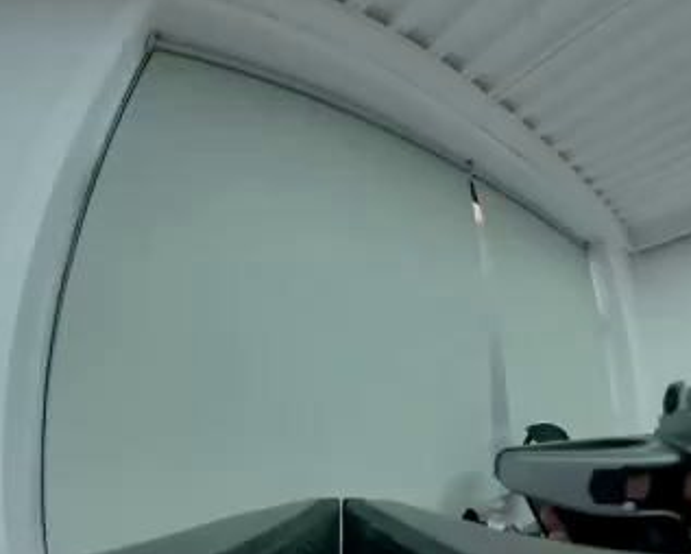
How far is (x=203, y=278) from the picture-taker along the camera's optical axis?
932mm

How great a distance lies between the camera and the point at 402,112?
173.5 cm

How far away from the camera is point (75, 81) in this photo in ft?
2.40

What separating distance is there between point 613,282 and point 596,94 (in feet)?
5.75

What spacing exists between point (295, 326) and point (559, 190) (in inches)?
94.19

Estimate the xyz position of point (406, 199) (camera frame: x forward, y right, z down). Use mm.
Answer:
(1596, 296, -381)

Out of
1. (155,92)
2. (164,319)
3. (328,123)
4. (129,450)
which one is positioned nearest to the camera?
(129,450)

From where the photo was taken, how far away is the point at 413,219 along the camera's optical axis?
1.57 metres

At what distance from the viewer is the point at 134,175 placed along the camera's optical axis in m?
0.93

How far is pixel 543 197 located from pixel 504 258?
921 millimetres

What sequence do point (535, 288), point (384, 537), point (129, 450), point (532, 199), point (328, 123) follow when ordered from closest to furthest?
point (384, 537)
point (129, 450)
point (328, 123)
point (535, 288)
point (532, 199)

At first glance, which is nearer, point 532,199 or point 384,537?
point 384,537

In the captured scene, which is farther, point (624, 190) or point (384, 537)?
point (624, 190)

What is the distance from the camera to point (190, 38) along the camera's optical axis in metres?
1.23

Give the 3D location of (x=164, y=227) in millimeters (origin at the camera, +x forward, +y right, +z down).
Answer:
(923, -543, -161)

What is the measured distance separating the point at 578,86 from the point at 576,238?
160.5cm

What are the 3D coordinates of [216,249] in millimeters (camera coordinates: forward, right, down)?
(991, -400, -92)

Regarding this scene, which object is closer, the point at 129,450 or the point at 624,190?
the point at 129,450

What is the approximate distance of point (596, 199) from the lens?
2685mm

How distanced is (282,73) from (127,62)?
28.01 inches

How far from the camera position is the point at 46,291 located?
0.63 metres

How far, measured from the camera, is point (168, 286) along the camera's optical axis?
0.87m

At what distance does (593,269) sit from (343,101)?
2819 mm
